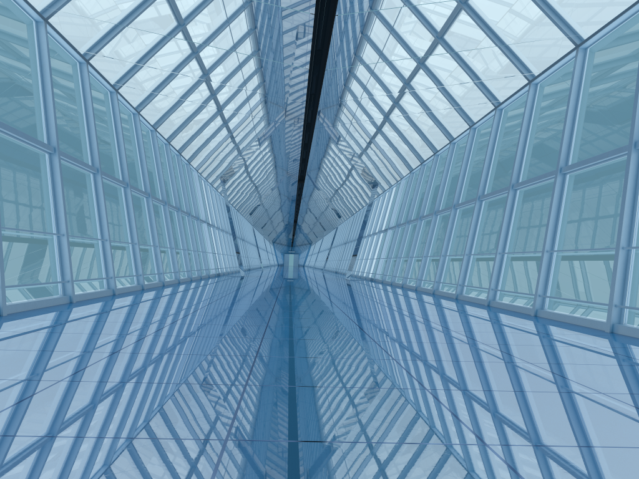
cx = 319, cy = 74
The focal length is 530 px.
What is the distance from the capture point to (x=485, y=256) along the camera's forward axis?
26923 millimetres

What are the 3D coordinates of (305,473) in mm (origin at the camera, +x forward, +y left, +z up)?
(1723, 46, -1301)

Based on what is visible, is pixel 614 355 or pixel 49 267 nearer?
pixel 614 355

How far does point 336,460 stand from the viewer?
6.06 feet

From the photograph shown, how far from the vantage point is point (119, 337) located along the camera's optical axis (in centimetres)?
454

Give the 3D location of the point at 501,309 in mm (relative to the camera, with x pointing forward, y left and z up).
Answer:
(9149, -3150, -4056)

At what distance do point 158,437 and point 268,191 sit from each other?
23852 millimetres

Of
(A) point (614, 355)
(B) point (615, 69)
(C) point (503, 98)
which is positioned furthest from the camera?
(B) point (615, 69)

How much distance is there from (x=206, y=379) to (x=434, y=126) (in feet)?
38.6

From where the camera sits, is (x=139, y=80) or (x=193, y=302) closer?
(x=193, y=302)

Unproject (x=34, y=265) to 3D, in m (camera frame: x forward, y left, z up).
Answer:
(26.90, 14.50, -9.70)

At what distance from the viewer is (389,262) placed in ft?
70.2

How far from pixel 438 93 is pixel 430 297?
15.7 feet

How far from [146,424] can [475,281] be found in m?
26.7

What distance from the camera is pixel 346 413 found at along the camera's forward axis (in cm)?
244

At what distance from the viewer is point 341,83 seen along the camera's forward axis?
922 cm

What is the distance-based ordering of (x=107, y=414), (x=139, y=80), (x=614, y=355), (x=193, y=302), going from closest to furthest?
(x=107, y=414)
(x=614, y=355)
(x=193, y=302)
(x=139, y=80)

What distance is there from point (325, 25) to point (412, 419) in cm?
525

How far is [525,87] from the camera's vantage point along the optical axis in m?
11.6

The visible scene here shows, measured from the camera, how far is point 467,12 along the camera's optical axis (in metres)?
7.15

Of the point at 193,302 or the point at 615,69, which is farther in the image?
the point at 615,69

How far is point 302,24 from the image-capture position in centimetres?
689

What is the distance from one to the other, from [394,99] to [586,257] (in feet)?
89.7
